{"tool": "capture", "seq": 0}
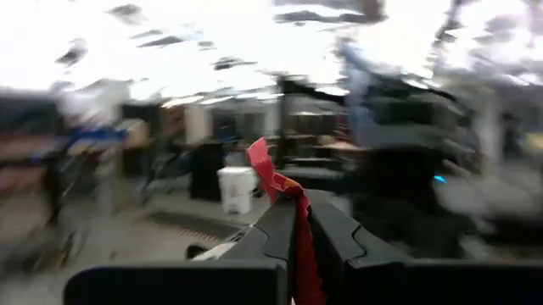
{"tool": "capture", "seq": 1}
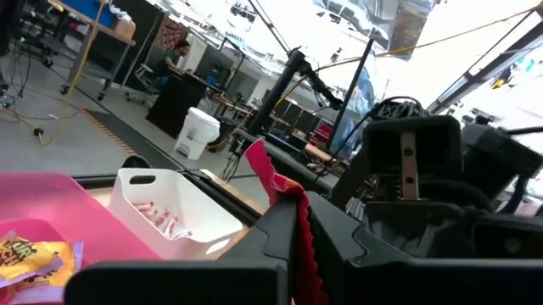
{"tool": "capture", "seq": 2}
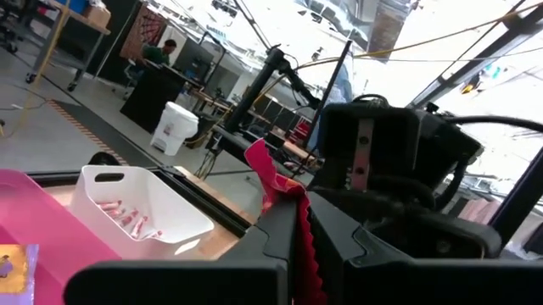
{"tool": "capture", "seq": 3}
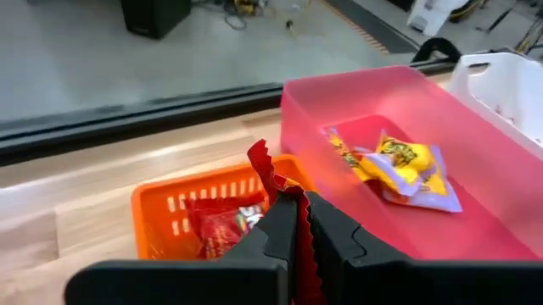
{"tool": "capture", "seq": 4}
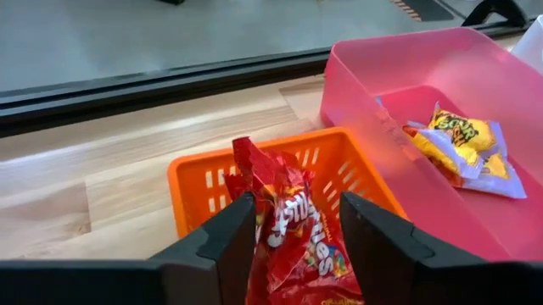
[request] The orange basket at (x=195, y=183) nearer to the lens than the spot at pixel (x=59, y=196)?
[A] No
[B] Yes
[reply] B
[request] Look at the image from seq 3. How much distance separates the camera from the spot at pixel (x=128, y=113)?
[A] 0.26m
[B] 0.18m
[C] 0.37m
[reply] A
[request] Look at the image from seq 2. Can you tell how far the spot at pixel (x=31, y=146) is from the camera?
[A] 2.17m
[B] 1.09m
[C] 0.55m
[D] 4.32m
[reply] A
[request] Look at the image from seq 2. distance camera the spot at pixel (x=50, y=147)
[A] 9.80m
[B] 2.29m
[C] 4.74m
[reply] B
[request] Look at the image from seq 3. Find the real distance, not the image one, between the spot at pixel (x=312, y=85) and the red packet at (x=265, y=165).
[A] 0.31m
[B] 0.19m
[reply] B
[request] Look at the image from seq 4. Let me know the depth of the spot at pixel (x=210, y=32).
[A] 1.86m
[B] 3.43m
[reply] A
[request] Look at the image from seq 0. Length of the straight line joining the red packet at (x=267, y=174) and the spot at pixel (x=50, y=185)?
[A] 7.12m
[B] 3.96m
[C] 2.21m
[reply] B
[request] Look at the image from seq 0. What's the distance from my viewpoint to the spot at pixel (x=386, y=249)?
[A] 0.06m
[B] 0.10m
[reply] A
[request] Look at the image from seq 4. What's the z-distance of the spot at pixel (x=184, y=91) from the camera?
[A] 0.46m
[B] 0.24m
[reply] B
